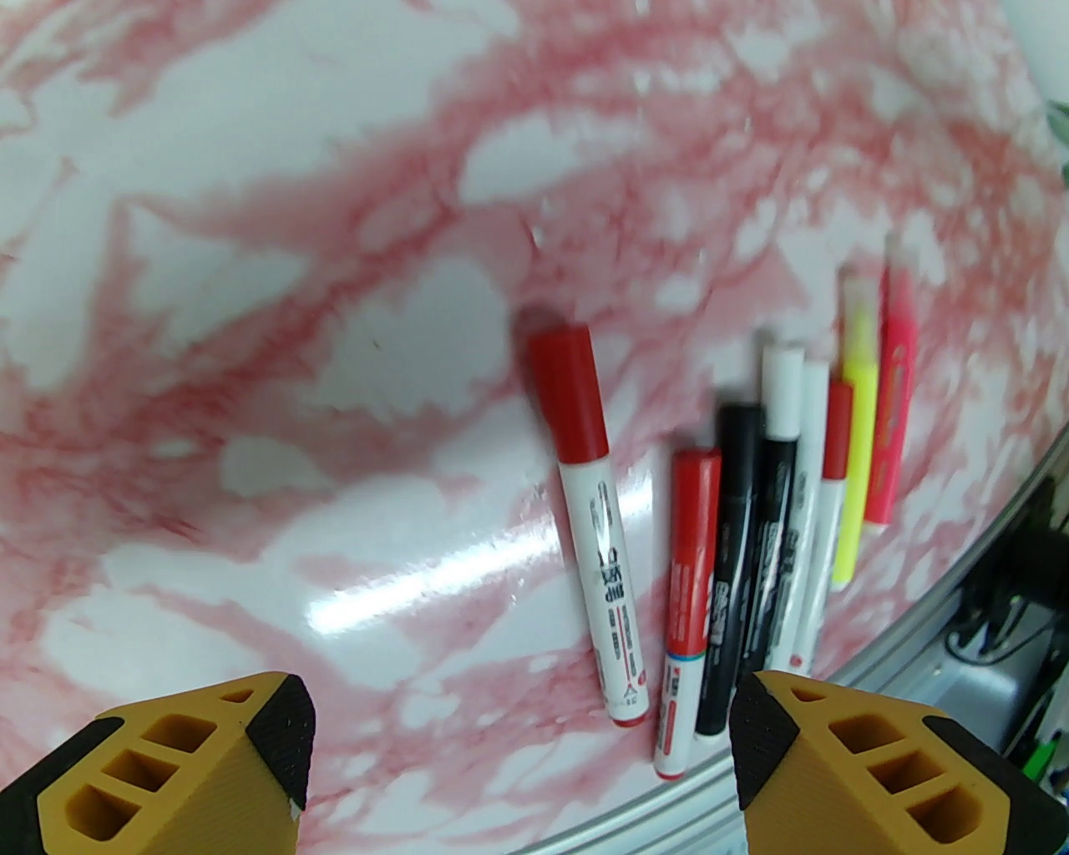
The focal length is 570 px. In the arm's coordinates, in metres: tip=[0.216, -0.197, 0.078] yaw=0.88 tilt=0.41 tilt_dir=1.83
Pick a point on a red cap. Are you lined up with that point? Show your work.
Red cap: pixel (562, 354)
Spot straight below the gripper: (425, 546)
Offset right in the image ≈ 0.036 m
Offset up in the image ≈ 0.057 m
Image right, in the arm's axes = (cos(yaw), sin(yaw)) = (cos(0.88), sin(0.88)) = (0.637, 0.771)
Image up, in the arm's axes = (-sin(yaw), cos(yaw)) = (-0.771, 0.637)
Move = offset right × image right + offset up × image up = 0.036 × (0.637, 0.771) + 0.057 × (-0.771, 0.637) = (-0.021, 0.064) m
New position = tip + move = (0.216, -0.197) + (-0.021, 0.064) = (0.195, -0.133) m
Distance to move = √((-0.021)² + 0.064²) = 0.067 m
Lined up (within 0.02 m)? 0.067 ≥ 0.02, so no
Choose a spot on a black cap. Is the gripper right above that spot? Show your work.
Black cap: pixel (740, 426)
Spot straight below the gripper: (425, 546)
Offset right in the image ≈ 0.102 m
Offset up in the image ≈ 0.035 m
Image right, in the arm's axes = (cos(yaw), sin(yaw)) = (cos(0.88), sin(0.88)) = (0.637, 0.771)
Image up, in the arm's axes = (-sin(yaw), cos(yaw)) = (-0.771, 0.637)
Move = offset right × image right + offset up × image up = 0.102 × (0.637, 0.771) + 0.035 × (-0.771, 0.637) = (0.038, 0.101) m
New position = tip + move = (0.216, -0.197) + (0.038, 0.101) = (0.254, -0.096) m
Distance to move = √(0.038² + 0.101²) = 0.108 m
Lined up (within 0.02 m)? 0.108 ≥ 0.02, so no
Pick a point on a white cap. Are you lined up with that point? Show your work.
White cap: pixel (781, 363)
Spot straight below the gripper: (425, 546)
Offset right in the image ≈ 0.118 m
Offset up in the image ≈ 0.056 m
Image right, in the arm's axes = (cos(yaw), sin(yaw)) = (cos(0.88), sin(0.88)) = (0.637, 0.771)
Image up, in the arm's axes = (-sin(yaw), cos(yaw)) = (-0.771, 0.637)
Move = offset right × image right + offset up × image up = 0.118 × (0.637, 0.771) + 0.056 × (-0.771, 0.637) = (0.032, 0.127) m
New position = tip + move = (0.216, -0.197) + (0.032, 0.127) = (0.248, -0.070) m
Distance to move = √(0.032² + 0.127²) = 0.131 m
Lined up (within 0.02 m)? 0.131 ≥ 0.02, so no
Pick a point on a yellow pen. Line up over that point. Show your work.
Yellow pen: pixel (858, 292)
Spot straight below the gripper: (425, 546)
Offset right in the image ≈ 0.172 m
Offset up in the image ≈ 0.087 m
Image right, in the arm's axes = (cos(yaw), sin(yaw)) = (cos(0.88), sin(0.88)) = (0.637, 0.771)
Image up, in the arm's axes = (-sin(yaw), cos(yaw)) = (-0.771, 0.637)
Move = offset right × image right + offset up × image up = 0.172 × (0.637, 0.771) + 0.087 × (-0.771, 0.637) = (0.042, 0.188) m
New position = tip + move = (0.216, -0.197) + (0.042, 0.188) = (0.258, -0.009) m
Distance to move = √(0.042² + 0.188²) = 0.193 m
Already lined up (within 0.02 m)? 0.193 ≥ 0.02, so no
